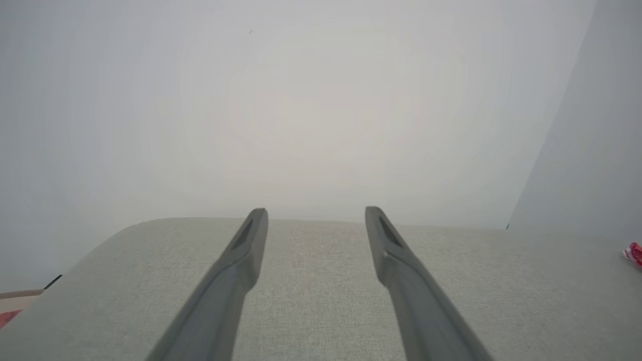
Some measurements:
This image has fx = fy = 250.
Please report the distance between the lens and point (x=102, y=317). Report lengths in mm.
254 millimeters

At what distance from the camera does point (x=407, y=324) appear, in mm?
64 millimeters

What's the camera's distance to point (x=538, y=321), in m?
0.269 meters

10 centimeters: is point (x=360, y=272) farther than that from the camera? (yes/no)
yes

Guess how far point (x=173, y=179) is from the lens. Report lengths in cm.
59.4 centimeters

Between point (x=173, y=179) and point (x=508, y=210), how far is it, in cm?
92.4 centimeters

